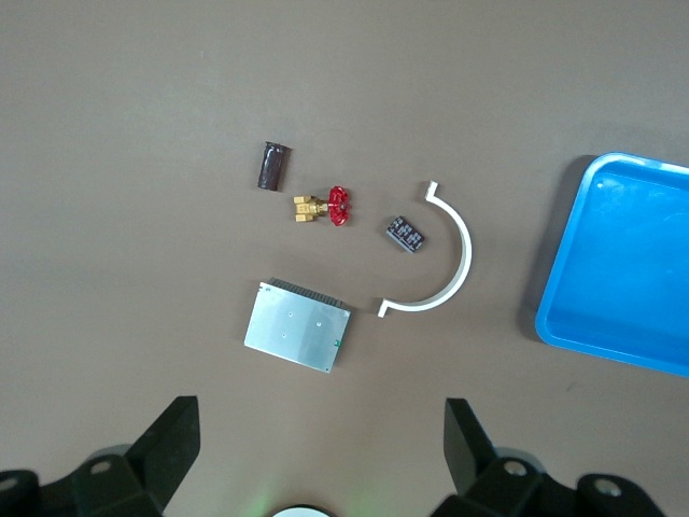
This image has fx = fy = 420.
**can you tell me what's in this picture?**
a few small hardware and electronic parts are spread out on a plain greyish surface near a blue tray, with black gripper fingers at the bottom edge.

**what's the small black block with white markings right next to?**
the curved white handle

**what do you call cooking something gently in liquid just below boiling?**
simmering

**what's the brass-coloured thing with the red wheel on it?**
it looks like a small valve with a red hand wheel.

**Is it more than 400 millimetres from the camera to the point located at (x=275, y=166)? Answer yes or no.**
Yes

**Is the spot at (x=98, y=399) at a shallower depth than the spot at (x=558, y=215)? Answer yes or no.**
No

